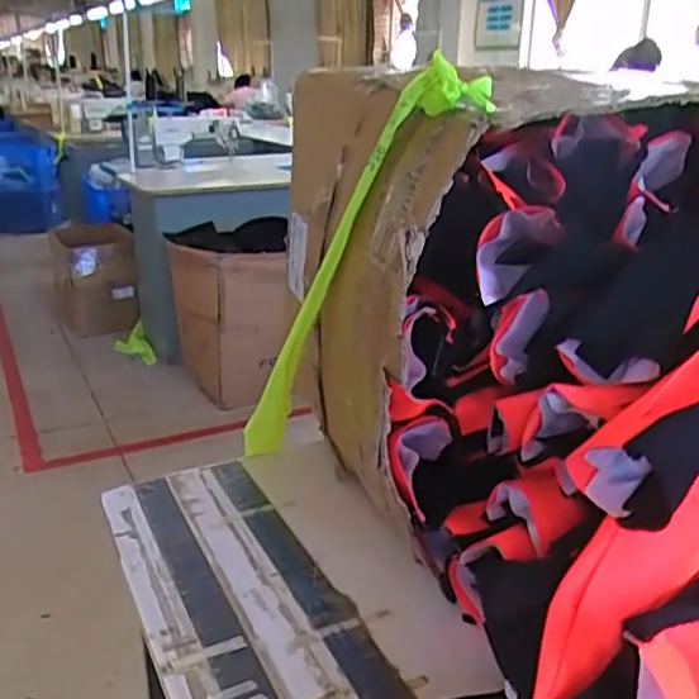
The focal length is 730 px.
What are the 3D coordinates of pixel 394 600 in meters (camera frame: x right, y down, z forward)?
(0.042, 0.236, 0.686)

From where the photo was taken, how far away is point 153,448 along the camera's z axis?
2.407 m

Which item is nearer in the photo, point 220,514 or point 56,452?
point 220,514

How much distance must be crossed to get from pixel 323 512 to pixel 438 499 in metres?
0.159

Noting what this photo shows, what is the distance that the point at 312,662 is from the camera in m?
0.609

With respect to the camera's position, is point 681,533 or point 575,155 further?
point 575,155

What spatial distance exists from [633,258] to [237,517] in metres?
0.489

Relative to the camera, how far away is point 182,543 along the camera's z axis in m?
0.759

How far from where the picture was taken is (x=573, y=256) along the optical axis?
784mm

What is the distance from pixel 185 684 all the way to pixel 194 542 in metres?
0.192

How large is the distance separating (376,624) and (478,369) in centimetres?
25.7

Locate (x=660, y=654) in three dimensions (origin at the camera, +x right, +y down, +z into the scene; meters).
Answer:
(0.172, 0.168, 0.404)

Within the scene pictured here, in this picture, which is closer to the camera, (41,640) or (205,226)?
(41,640)

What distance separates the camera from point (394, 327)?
1.889 feet

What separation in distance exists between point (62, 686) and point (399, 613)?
3.740 ft

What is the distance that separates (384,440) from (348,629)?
0.178 m

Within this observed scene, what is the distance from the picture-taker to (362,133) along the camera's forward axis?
2.395 ft

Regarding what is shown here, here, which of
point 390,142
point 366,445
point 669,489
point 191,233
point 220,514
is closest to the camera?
point 669,489

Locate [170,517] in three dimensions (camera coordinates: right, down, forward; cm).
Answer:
(-19.6, 18.3, 79.8)

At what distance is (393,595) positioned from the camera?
695mm

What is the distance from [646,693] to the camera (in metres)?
0.404

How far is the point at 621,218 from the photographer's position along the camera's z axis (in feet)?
2.571

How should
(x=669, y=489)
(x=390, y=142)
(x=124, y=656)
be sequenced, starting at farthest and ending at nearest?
(x=124, y=656) > (x=390, y=142) > (x=669, y=489)
